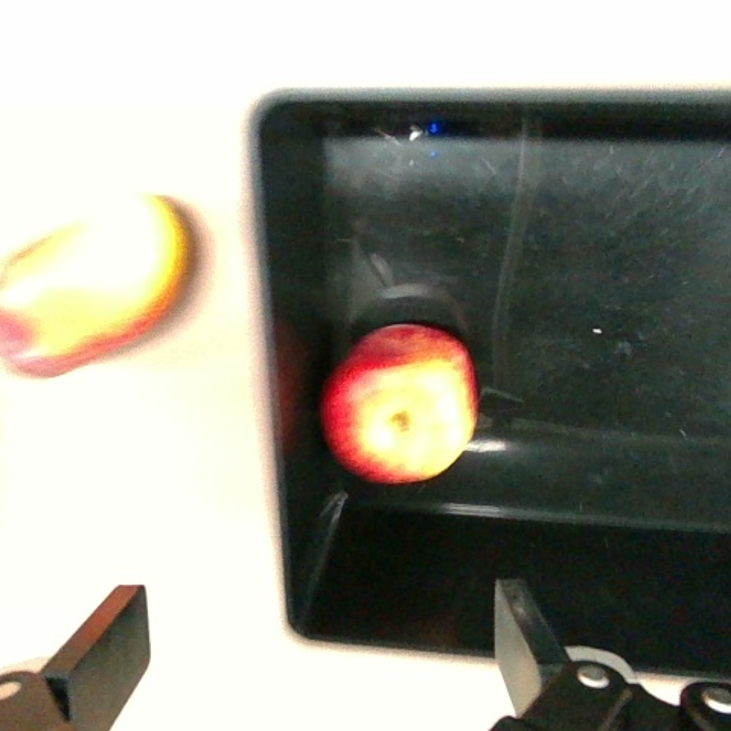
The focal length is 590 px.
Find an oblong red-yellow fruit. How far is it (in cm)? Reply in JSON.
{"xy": [81, 293], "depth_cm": 26.8}
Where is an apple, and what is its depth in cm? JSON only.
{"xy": [399, 399], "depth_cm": 26.8}
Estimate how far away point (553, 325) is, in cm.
29.9
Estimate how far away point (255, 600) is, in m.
0.410
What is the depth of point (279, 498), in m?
0.257
